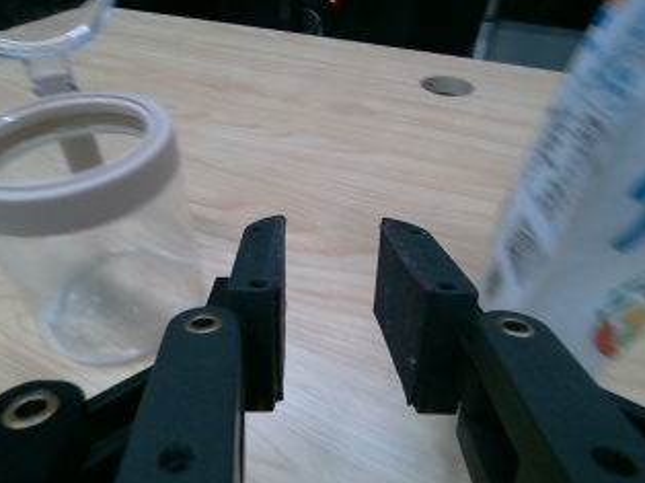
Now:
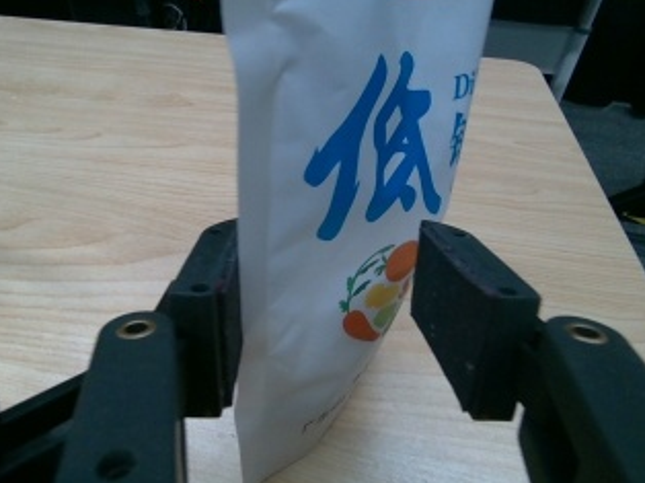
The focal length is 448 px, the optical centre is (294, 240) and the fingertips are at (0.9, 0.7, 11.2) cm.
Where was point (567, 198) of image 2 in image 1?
out of view
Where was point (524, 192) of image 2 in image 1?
out of view
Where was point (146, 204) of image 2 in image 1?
[345, 203]
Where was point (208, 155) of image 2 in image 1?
[396, 164]
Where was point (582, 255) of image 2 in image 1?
out of view
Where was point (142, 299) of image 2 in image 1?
[354, 289]
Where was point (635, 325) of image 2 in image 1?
out of view
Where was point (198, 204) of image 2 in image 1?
[393, 210]
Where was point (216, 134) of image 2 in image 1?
[400, 145]
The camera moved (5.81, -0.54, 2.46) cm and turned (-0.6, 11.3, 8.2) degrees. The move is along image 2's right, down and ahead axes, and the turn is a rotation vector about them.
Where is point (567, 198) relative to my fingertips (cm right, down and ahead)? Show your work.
Same point in image 1: out of view, so can't triangulate
Depth by eye ≈ 26.8 cm
Right of the camera ≈ 16.5 cm
Down from the camera ≈ -2.5 cm
Offset = (right, down, depth) - fingertips = (16.5, -2.5, 26.8) - (0.9, 0.7, 11.2) = (15.6, -3.2, 15.6) cm
Between the fingers? no
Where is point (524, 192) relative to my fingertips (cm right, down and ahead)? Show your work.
Same point in image 1: out of view, so can't triangulate
Depth by eye ≈ 27.3 cm
Right of the camera = (x - centre x) × depth / focal length = (524 - 294) × 27.3 / 448 = 14.0 cm
Down from the camera = (y - centre y) × depth / focal length = (192 - 240) × 27.3 / 448 = -2.9 cm
Offset = (right, down, depth) - fingertips = (14.0, -2.9, 27.3) - (0.9, 0.7, 11.2) = (13.1, -3.6, 16.1) cm
Between the fingers? no
